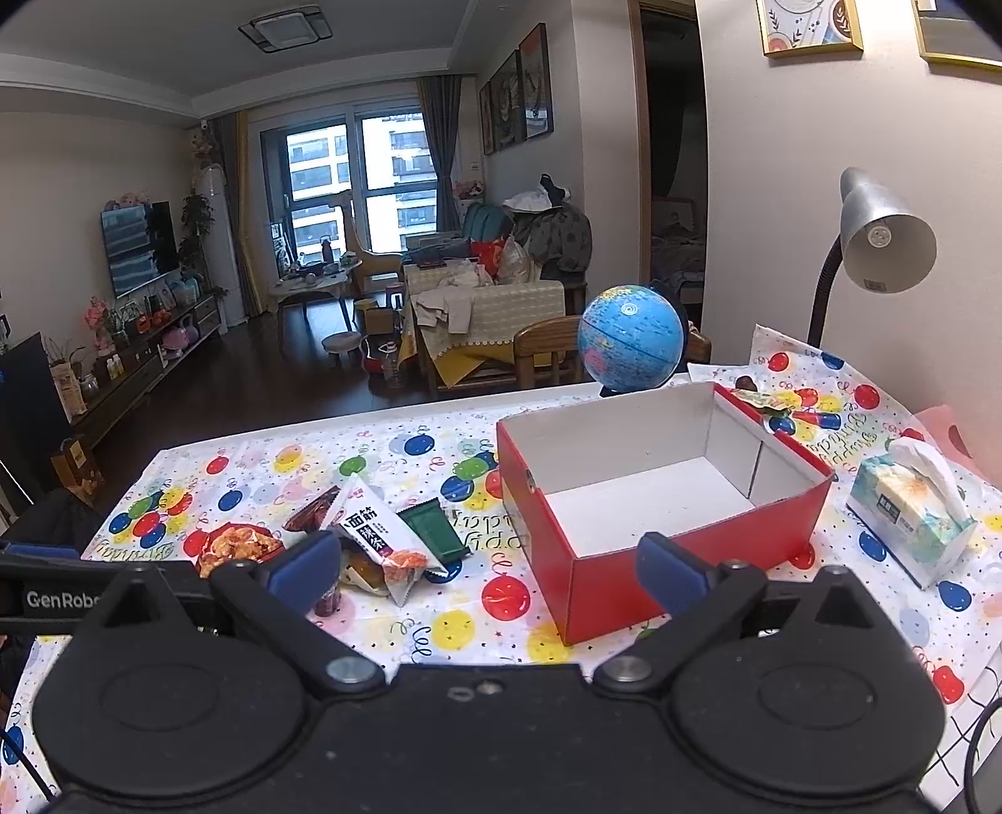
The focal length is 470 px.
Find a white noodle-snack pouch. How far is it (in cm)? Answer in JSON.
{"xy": [387, 541], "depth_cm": 41.6}
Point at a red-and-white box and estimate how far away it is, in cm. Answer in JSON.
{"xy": [683, 462], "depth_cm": 57.6}
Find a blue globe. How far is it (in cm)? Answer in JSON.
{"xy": [631, 337], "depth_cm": 52.6}
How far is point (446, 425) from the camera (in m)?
0.70
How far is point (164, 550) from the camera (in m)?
0.47
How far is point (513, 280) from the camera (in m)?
2.22
